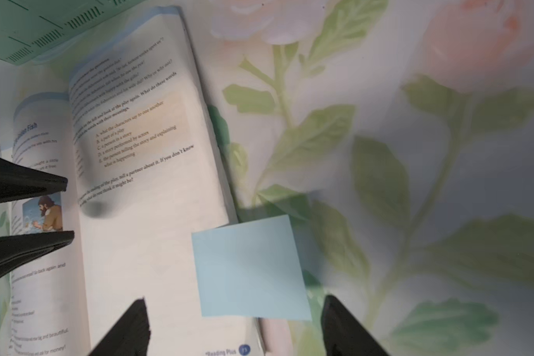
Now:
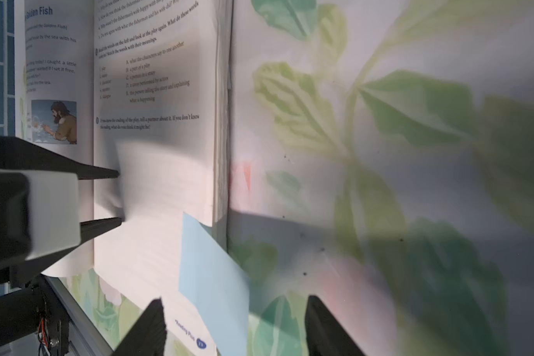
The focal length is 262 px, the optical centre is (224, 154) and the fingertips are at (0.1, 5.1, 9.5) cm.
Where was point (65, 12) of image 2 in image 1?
[47, 121]
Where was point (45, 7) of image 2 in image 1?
[31, 124]
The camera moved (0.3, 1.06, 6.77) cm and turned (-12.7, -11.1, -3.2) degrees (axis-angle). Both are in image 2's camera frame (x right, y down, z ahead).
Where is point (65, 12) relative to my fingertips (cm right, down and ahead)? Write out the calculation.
Same point in image 1: (47, 121)
Lens distortion: small, but non-square pixels can throw off triangulation
Estimated depth ≈ 22.9 cm
Right of the camera ≈ -13.9 cm
Down from the camera ≈ -11.7 cm
From the fingertips = (right, down, depth) − fingertips = (-13.9, -11.7, 22.9) − (0.1, 5.1, 9.5) = (-14.0, -16.8, 13.4) cm
Between the fingers? no
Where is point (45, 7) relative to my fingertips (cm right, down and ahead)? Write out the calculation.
Same point in image 1: (31, 124)
Lens distortion: small, but non-square pixels can throw off triangulation
Estimated depth ≈ 22.6 cm
Right of the camera ≈ -15.5 cm
Down from the camera ≈ -11.9 cm
From the fingertips = (right, down, depth) − fingertips = (-15.5, -11.9, 22.6) − (0.1, 5.1, 9.5) = (-15.6, -17.0, 13.1) cm
Between the fingers? no
